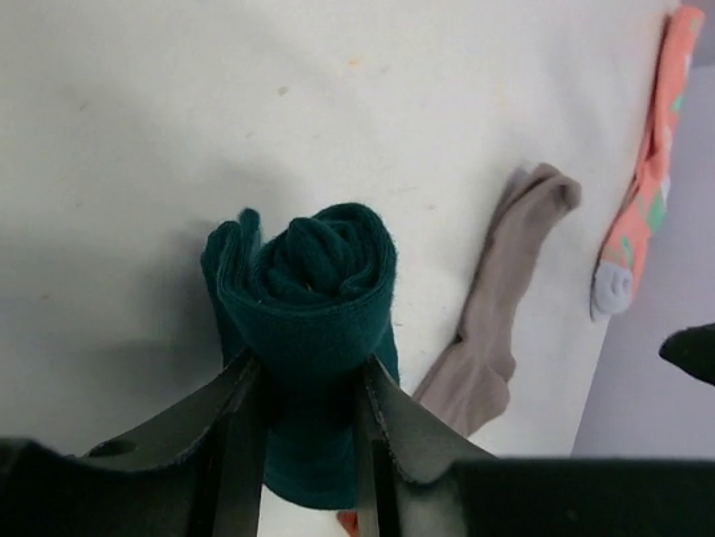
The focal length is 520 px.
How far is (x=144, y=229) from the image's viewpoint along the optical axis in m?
0.165

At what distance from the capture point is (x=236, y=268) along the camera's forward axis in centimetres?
12.9

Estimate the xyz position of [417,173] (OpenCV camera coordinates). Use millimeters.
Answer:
(31, -50, 279)

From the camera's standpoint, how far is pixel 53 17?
13.6cm

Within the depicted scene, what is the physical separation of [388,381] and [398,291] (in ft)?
0.578

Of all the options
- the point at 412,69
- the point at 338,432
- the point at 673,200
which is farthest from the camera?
the point at 673,200

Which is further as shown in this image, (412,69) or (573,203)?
(573,203)

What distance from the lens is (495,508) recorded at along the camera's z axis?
0.031 meters

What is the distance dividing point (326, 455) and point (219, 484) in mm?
68

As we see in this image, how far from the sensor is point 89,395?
15.9 cm

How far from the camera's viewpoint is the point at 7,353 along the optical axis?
0.454ft

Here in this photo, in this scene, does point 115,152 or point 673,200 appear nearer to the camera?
point 115,152

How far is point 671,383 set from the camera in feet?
2.101

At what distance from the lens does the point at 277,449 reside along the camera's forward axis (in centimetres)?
13.8

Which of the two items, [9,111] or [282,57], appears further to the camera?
[282,57]

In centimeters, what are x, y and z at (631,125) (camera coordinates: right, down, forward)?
(29.7, -15.4, 58.3)

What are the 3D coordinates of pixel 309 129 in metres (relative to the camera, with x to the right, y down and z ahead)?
(-0.020, -0.056, 0.214)

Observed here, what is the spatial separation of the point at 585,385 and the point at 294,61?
1.877 ft

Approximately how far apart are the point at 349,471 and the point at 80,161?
0.384ft

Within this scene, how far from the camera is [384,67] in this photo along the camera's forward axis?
243 mm

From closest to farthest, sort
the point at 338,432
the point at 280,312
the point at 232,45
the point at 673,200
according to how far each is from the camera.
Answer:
the point at 280,312 → the point at 338,432 → the point at 232,45 → the point at 673,200

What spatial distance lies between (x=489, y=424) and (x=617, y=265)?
0.846 ft
